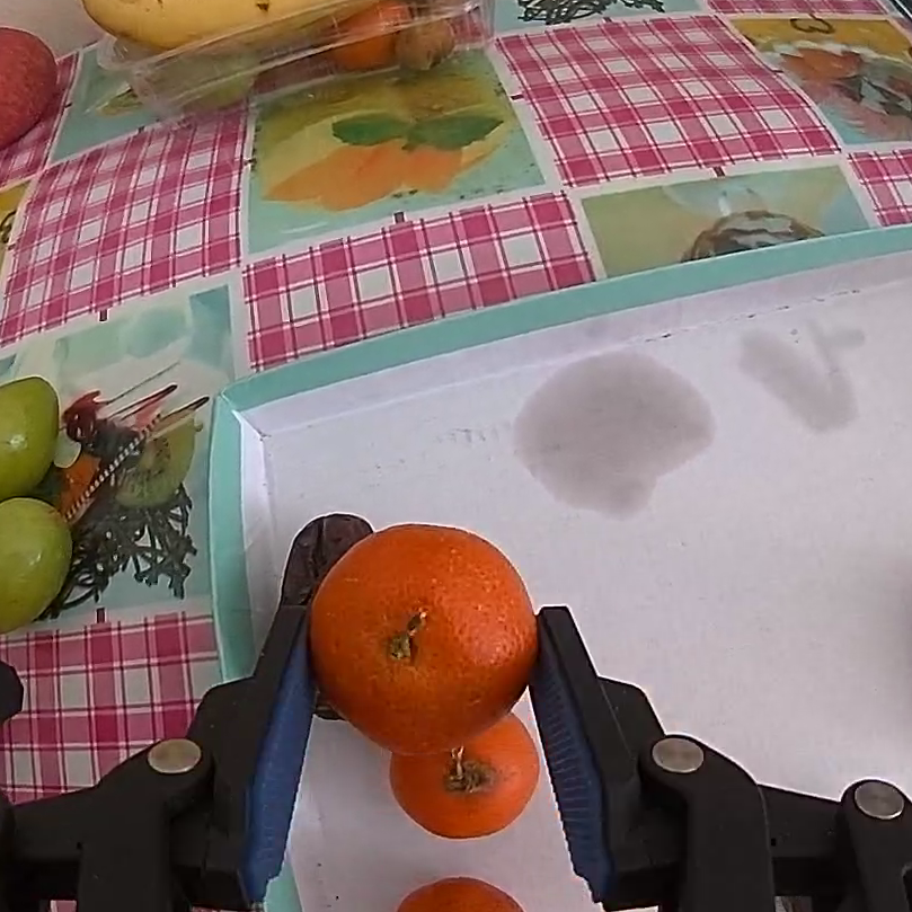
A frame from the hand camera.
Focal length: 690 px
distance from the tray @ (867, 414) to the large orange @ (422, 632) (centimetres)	17
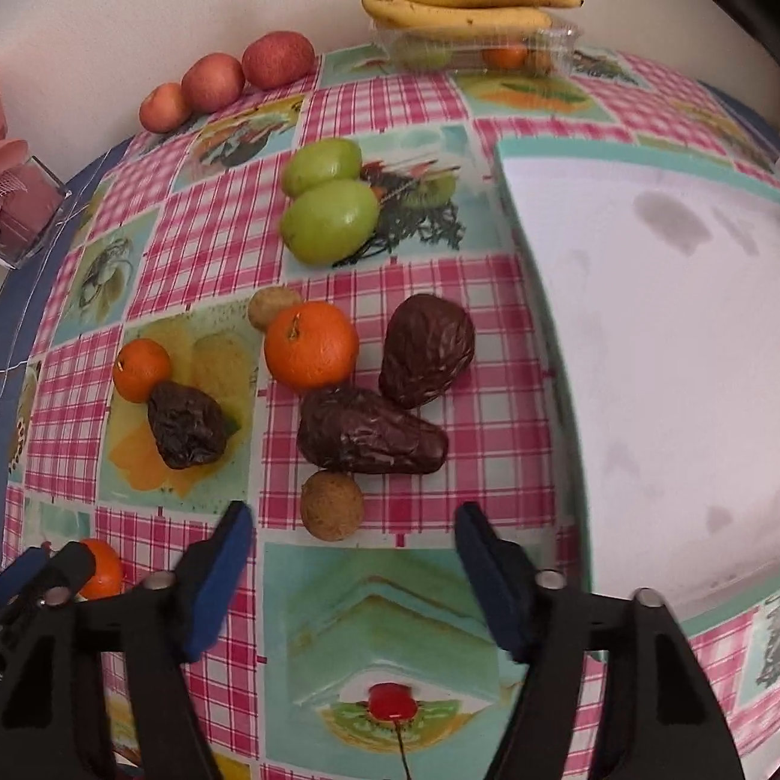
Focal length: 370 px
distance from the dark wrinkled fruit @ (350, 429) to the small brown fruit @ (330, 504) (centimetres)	3
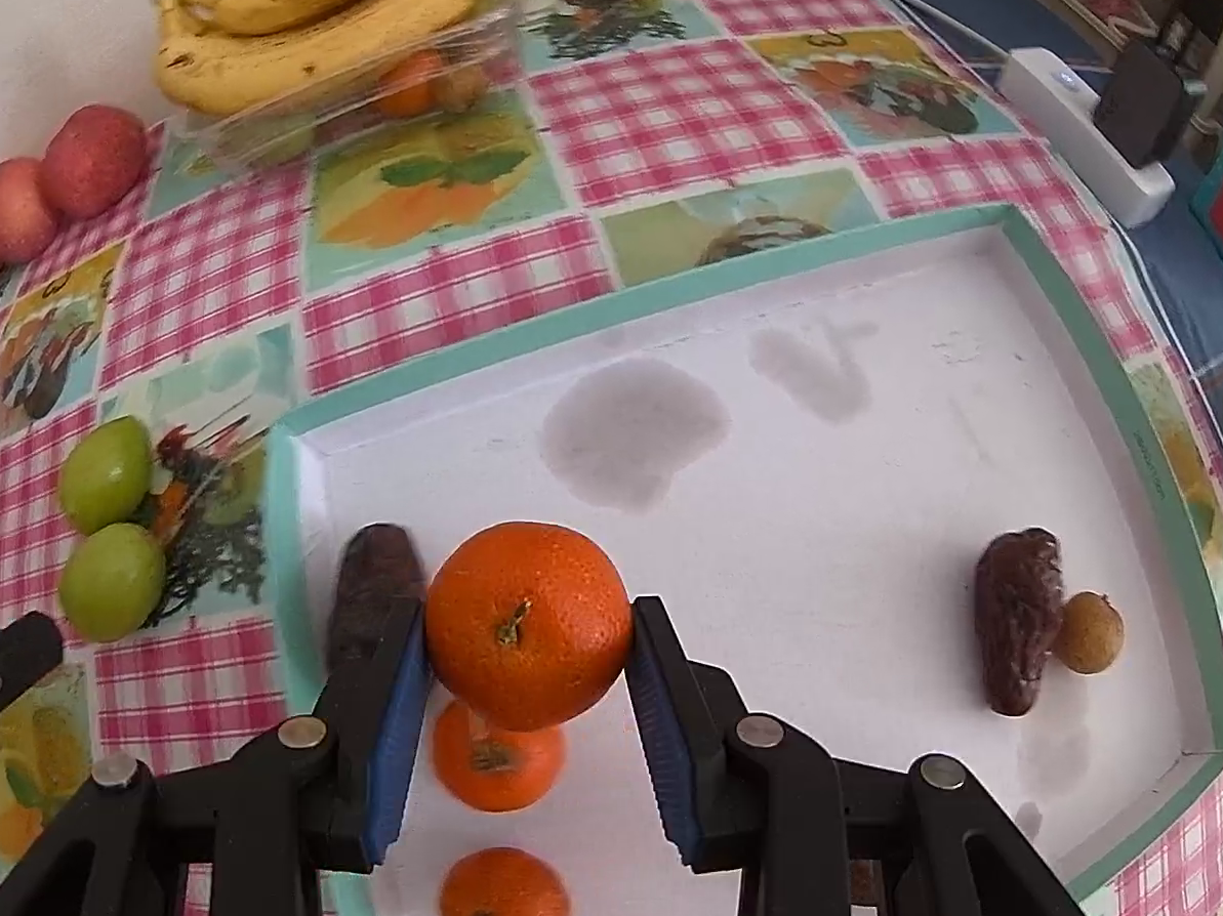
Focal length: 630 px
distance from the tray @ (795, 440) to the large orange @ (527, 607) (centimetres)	13
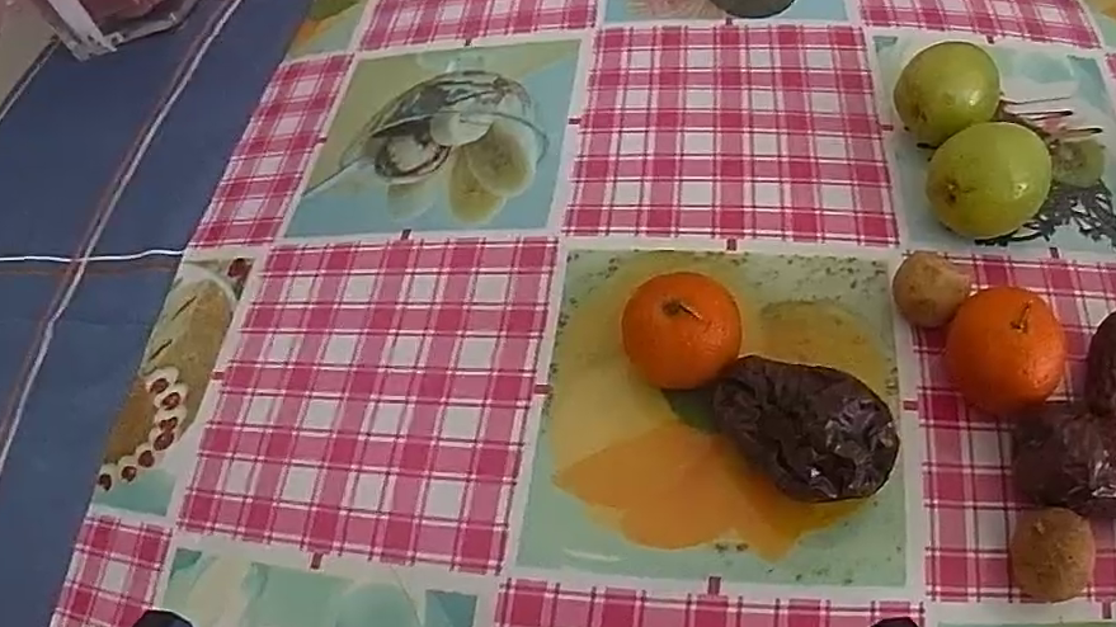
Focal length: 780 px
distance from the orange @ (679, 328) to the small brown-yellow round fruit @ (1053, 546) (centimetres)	12
